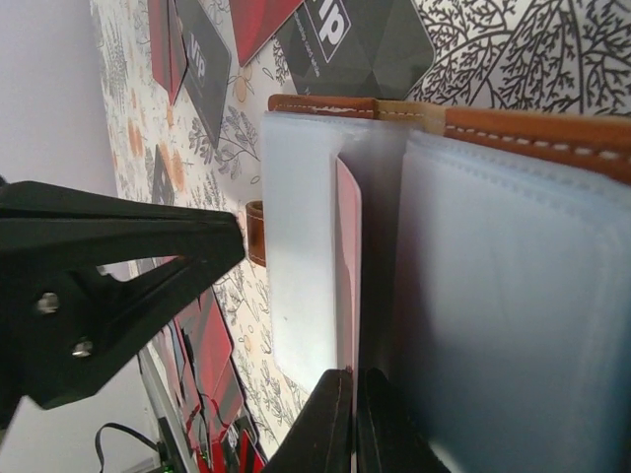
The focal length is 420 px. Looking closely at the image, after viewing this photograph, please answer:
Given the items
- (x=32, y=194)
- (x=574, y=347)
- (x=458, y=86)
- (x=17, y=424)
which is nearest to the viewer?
(x=574, y=347)

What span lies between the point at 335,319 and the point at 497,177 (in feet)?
0.239

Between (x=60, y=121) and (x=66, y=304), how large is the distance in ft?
1.909

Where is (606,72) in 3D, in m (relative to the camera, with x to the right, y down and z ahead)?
(0.044, -0.025, 0.060)

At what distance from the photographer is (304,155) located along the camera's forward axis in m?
0.122

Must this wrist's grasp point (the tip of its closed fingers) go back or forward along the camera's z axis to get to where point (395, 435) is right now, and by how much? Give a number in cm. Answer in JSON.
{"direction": "back", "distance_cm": 3.3}

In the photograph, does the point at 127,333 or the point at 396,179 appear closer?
the point at 396,179

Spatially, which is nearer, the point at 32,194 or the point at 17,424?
the point at 32,194

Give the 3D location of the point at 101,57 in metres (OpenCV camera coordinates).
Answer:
(-0.270, -0.227, 0.559)

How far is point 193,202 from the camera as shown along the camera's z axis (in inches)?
11.09

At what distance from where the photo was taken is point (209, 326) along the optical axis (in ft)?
0.960

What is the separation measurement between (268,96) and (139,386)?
78.7cm

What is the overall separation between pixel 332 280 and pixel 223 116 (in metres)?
0.119

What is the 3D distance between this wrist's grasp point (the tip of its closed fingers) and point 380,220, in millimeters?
40

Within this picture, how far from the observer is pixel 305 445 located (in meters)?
0.060

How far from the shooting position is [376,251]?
0.103 meters

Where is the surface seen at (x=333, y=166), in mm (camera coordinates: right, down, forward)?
(5, -19, 113)

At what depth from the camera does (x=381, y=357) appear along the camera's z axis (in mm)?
104

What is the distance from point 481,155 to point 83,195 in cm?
13.9

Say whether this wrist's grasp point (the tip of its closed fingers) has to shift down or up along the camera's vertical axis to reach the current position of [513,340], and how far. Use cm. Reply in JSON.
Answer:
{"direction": "up", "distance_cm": 1.8}

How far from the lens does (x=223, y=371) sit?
11.00 inches

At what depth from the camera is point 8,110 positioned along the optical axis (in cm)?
59.3

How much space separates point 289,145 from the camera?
0.127 m

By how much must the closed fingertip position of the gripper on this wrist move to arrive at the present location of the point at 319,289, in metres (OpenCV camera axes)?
(-0.008, -0.019, 0.035)

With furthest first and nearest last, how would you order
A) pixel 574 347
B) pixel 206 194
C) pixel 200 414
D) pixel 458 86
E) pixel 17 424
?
1. pixel 17 424
2. pixel 200 414
3. pixel 206 194
4. pixel 458 86
5. pixel 574 347

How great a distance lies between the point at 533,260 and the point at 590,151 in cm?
1.9

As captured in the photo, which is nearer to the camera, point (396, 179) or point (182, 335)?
point (396, 179)
